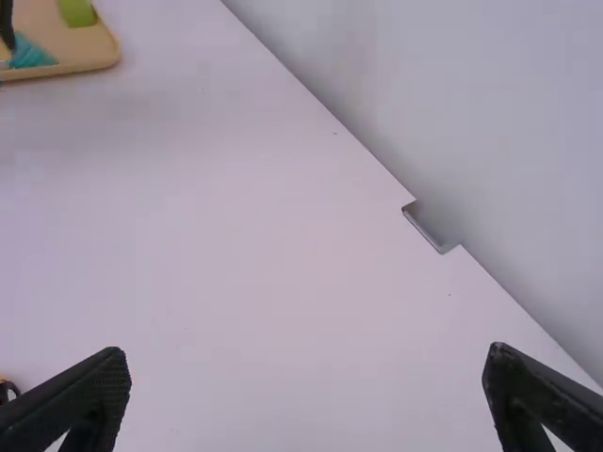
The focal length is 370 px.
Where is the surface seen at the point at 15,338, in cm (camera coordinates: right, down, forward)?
(-19.2, 7.2, 24.5)

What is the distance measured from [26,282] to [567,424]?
32.1 cm

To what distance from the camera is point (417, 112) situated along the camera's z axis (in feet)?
1.309

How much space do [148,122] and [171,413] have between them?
0.291 m

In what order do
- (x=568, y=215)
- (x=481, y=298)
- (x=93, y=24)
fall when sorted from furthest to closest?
(x=93, y=24) > (x=481, y=298) > (x=568, y=215)

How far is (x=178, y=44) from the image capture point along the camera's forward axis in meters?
0.492

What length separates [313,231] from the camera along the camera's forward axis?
353mm

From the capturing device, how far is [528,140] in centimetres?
31.6

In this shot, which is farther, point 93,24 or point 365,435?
point 93,24

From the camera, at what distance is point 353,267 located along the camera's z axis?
13.31 inches

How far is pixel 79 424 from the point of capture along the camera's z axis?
0.260 feet

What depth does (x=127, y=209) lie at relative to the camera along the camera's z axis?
0.323 meters

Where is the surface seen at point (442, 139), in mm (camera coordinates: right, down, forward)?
(146, -95, 385)

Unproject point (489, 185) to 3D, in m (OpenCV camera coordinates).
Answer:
(0.183, -0.043, 0.359)

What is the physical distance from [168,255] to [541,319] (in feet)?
1.172

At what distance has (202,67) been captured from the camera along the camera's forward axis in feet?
1.551

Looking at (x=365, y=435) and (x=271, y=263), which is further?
(x=271, y=263)

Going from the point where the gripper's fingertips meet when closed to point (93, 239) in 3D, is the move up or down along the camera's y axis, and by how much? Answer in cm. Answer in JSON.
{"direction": "up", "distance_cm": 2.7}

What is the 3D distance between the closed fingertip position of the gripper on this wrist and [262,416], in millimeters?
181

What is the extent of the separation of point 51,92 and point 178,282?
0.882 feet

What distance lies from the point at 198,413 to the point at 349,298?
0.483 feet

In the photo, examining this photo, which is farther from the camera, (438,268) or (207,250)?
(438,268)

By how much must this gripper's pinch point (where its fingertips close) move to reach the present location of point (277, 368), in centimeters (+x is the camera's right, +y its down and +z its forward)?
(-1.9, 6.6, 17.5)

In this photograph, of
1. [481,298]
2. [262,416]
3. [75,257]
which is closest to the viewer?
[262,416]

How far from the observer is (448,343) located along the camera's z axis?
1.026 feet

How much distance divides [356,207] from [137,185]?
214 mm

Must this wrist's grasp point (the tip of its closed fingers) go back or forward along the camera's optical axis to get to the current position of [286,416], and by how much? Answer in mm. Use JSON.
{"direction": "forward", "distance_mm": 157}
